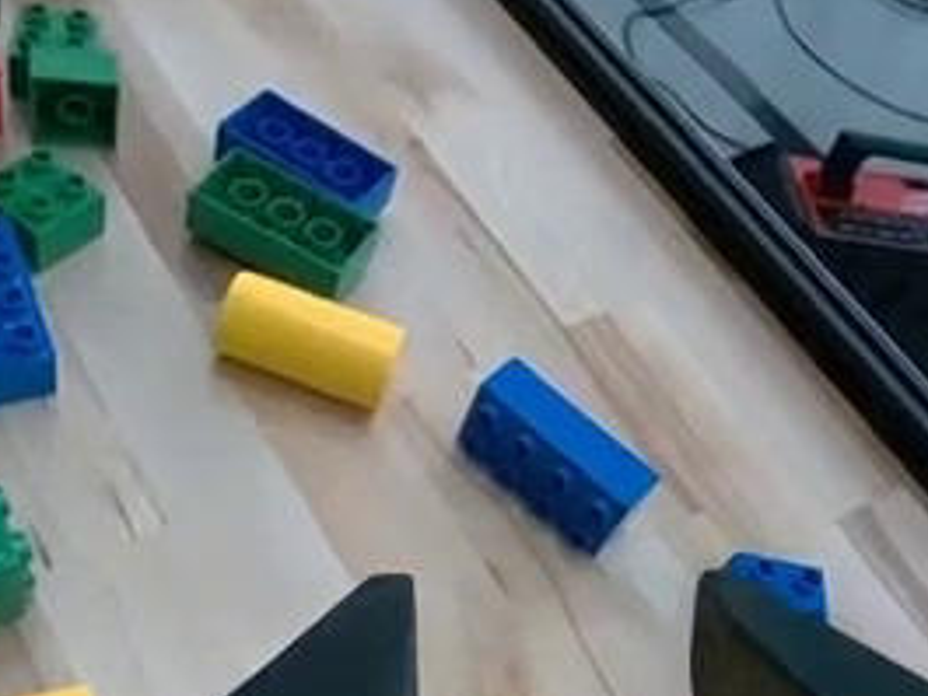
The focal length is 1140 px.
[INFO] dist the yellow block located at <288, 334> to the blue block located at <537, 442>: 0.090 metres
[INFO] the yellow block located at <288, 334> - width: 0.029 metres
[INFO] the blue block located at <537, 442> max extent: 0.062 metres
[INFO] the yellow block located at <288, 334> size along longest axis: 0.059 metres
